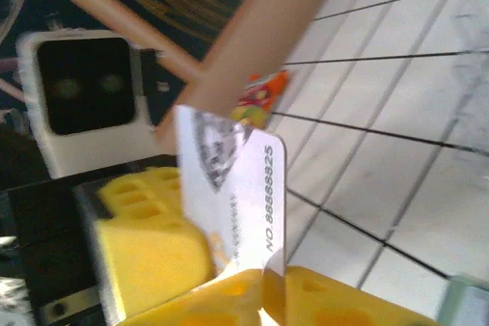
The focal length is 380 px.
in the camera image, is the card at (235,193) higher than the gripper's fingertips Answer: yes
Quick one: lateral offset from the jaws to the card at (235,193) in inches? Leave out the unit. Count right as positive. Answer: -0.4
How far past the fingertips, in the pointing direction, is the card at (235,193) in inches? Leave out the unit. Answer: 0.5
